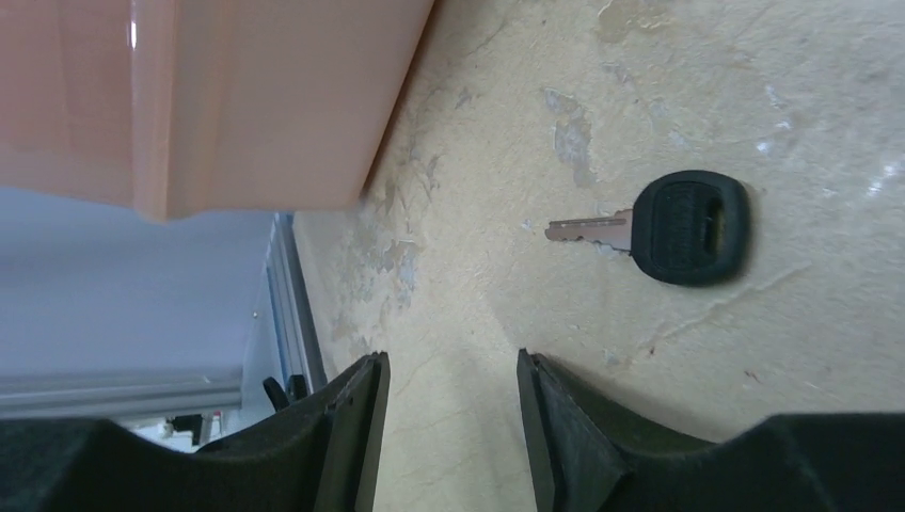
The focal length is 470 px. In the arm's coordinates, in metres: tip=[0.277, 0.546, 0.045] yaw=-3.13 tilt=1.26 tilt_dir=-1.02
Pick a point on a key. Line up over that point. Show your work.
Key: pixel (683, 229)
Where the gripper would land: (520, 342)
Offset right in the picture: about 0.067 m
Offset up in the picture: about 0.027 m
Picture right, in the arm's axes = (cos(yaw), sin(yaw)) = (cos(-3.13), sin(-3.13)) = (-1.000, -0.012)
Picture up, in the arm's axes = (-sin(yaw), cos(yaw)) = (0.012, -1.000)
Move = offset right * picture right + offset up * picture up = 0.067 * (-1.000, -0.012) + 0.027 * (0.012, -1.000) = (-0.067, -0.028) m
New position = tip + move = (0.277, 0.546) + (-0.067, -0.028) = (0.210, 0.518) m
Length of the move = sqrt((-0.067)^2 + (-0.028)^2) = 0.073 m
Lined up before moving (within 0.02 m)? 0.073 >= 0.02, so no
